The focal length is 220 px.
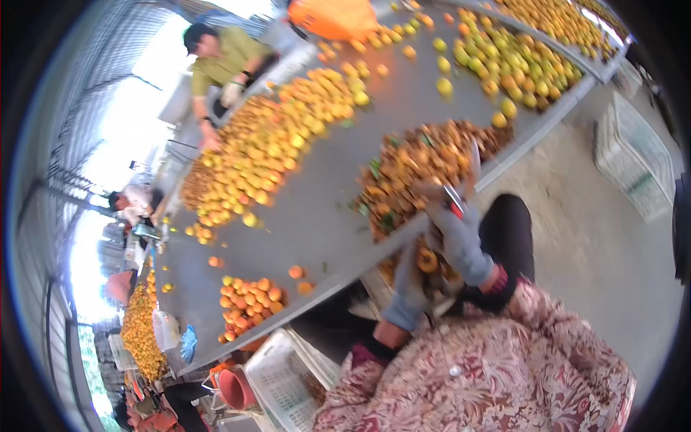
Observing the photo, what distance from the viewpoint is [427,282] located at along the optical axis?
1.066ft

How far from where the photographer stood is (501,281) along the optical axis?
24.1 centimetres

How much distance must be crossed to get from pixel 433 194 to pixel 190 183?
119.2 centimetres

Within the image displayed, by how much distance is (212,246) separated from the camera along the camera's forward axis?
0.808 meters

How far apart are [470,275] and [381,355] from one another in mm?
175

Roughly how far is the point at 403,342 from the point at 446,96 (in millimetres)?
585

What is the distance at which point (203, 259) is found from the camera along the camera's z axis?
0.833 meters

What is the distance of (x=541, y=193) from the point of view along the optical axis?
0.617m

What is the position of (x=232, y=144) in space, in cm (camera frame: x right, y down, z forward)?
(-53.0, -37.6, 81.5)

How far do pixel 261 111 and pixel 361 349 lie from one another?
36.27 inches

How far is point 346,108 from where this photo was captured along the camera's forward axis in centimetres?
58.2

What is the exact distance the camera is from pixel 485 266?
9.80 inches

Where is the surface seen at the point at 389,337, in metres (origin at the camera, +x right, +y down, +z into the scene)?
(0.054, 0.164, 0.307)

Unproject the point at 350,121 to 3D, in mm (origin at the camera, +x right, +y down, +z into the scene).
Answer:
(-10, -310, 581)

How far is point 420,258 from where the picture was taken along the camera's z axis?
0.335 metres

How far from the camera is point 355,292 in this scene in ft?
2.342
